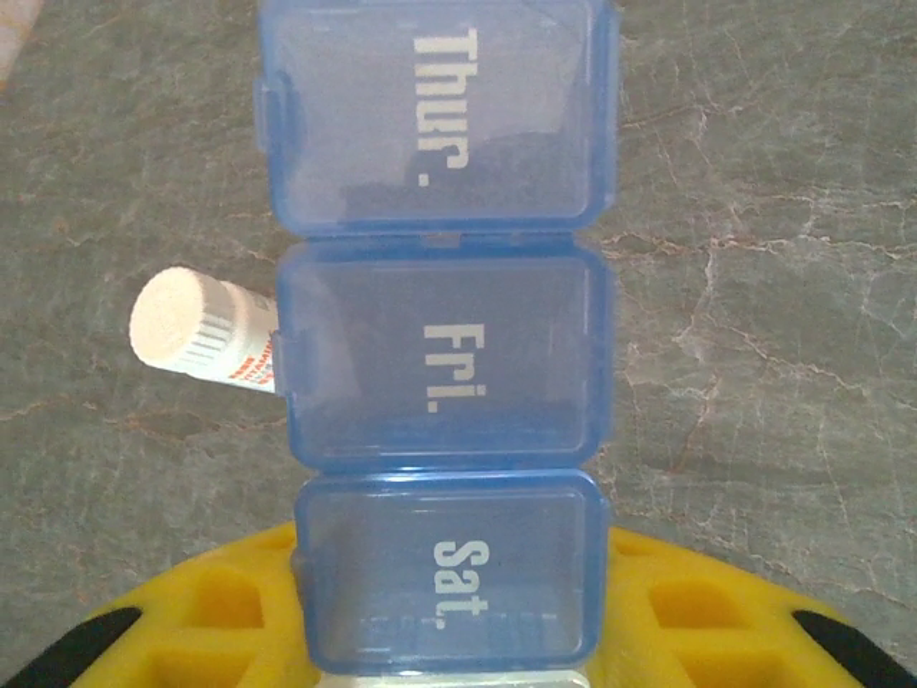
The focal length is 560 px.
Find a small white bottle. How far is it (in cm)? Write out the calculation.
Location: (198, 326)
Edge pixels: (196, 377), (221, 282)
Span in pixels = √((221 - 196)² + (377 - 282)²) = 98 px
Real span ≈ 4.1 cm
Depth = focal length · real span / span in pixels = 560 · 4.1 / 98 = 23.4 cm
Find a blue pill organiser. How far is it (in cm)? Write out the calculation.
Location: (431, 572)
Edge pixels: (297, 575), (605, 569)
Span in pixels = √((605 - 297)² + (575 - 569)²) = 308 px
Real span ≈ 3.9 cm
Depth = focal length · real span / span in pixels = 560 · 3.9 / 308 = 7.1 cm
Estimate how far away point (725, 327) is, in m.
0.217
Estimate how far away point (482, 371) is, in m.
0.066
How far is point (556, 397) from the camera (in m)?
0.067
